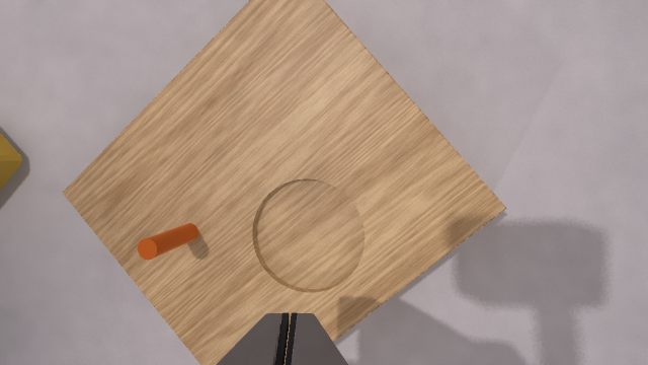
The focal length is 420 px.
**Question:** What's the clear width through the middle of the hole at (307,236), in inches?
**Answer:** 1.9 inches.

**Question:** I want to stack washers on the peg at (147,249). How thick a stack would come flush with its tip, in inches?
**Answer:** 1.3 inches.

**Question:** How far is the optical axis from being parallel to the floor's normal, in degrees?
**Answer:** 11°.

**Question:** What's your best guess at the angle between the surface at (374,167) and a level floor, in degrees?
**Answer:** 0°.

